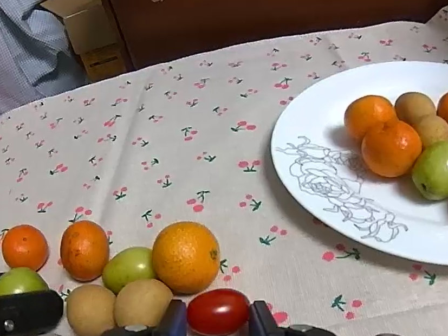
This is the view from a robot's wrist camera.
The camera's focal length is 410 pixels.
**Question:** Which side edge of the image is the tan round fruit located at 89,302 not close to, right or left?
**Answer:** right

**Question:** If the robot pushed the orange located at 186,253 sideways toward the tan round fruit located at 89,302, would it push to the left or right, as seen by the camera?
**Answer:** left

